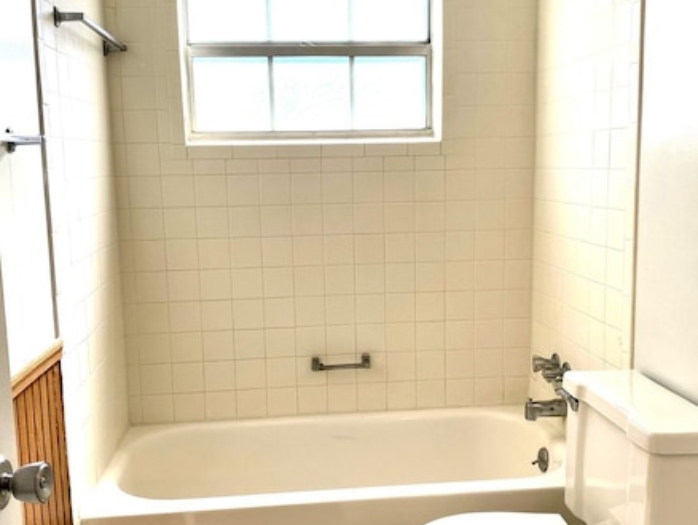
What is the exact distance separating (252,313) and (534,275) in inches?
44.2

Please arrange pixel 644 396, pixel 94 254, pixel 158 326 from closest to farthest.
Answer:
pixel 644 396 → pixel 94 254 → pixel 158 326

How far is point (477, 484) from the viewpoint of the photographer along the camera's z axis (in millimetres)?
2278

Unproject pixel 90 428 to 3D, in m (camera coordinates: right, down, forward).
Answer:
(-0.80, 0.51, 2.29)

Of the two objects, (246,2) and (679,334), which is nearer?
(679,334)

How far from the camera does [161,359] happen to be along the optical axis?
9.37 feet

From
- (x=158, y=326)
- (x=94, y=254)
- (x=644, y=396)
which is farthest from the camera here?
(x=158, y=326)

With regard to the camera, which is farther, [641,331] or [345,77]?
[345,77]

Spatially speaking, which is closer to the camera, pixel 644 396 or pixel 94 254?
pixel 644 396

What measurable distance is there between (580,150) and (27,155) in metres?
1.66

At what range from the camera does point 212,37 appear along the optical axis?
114 inches

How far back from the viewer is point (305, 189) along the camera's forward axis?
9.29ft

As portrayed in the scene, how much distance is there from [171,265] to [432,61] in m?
1.29

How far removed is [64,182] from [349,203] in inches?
43.5

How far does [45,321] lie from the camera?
1875mm

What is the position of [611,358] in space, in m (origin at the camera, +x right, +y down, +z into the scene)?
(0.79, 0.29, 2.23)

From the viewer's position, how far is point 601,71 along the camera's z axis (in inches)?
88.4

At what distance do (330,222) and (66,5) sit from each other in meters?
1.18

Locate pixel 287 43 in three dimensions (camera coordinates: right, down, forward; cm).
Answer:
(-24, -85, 290)

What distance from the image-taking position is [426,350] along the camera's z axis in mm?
2965

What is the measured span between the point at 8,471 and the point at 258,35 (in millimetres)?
2293

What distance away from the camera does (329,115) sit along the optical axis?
2955 millimetres

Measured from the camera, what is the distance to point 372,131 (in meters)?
2.96
